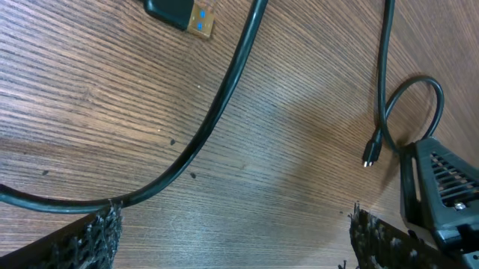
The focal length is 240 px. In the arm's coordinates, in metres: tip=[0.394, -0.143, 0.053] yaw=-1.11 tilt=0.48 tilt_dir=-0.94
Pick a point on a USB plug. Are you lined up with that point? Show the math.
USB plug: pixel (179, 11)
Going straight down, the gripper lands at: (190, 155)
Offset right in the picture ≈ -0.002 m
Offset up in the picture ≈ 0.078 m
Picture right, in the arm's axes = (cos(yaw), sin(yaw)) = (cos(-1.11), sin(-1.11)) = (0.445, -0.896)
Picture up, in the arm's axes = (-sin(yaw), cos(yaw)) = (0.896, 0.445)
Move = offset right × picture right + offset up × picture up = -0.002 × (0.445, -0.896) + 0.078 × (0.896, 0.445) = (0.069, 0.037) m
New position = tip + move = (0.394, -0.143) + (0.069, 0.037) = (0.463, -0.106) m
Length of the move = √(0.069² + 0.037²) = 0.078 m
Lined up (within 0.02 m)? 0.078 ≥ 0.02, so no
